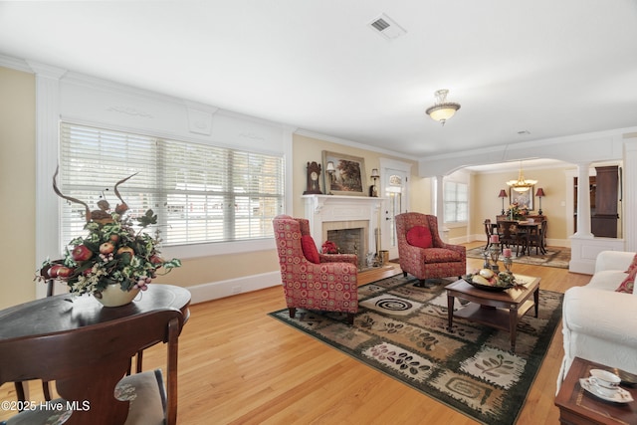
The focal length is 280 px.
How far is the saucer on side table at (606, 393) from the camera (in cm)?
106.2
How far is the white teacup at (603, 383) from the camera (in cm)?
111.7
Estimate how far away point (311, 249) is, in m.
3.103
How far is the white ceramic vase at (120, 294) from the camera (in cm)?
129.9
